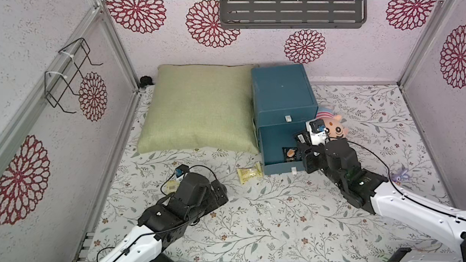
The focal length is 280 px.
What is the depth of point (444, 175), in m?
1.018
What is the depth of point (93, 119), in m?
0.973
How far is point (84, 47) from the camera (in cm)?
86.6
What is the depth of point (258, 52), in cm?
117.4
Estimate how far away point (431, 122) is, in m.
1.096
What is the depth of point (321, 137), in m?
0.728
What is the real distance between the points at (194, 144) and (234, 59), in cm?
42.0
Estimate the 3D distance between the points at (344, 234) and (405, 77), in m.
0.759
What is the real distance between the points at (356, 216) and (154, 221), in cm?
60.5
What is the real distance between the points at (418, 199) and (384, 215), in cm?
8.6
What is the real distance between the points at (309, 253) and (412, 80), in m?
0.871
